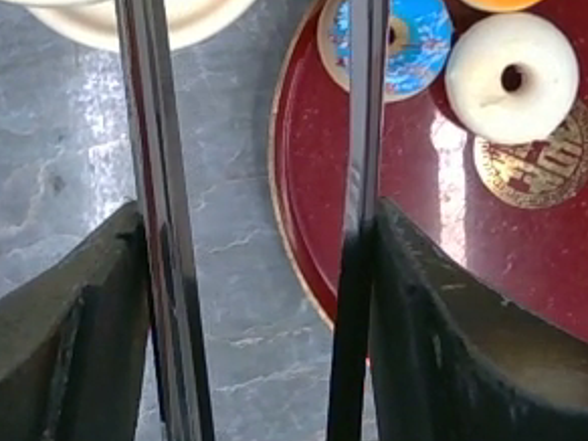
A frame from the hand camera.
- What is the distance between the camera and the plain white donut at column 524, row 43? No need to be exact. Spell it out.
- Forty-one centimetres
- Tell me how wide the plain white donut at column 524, row 43 is. No need to be exact. Spell it out.
- Seven centimetres
- Looking at this photo, what's the depth of the blue donut at column 421, row 19? No need to be exact. Spell it out.
- Forty-one centimetres
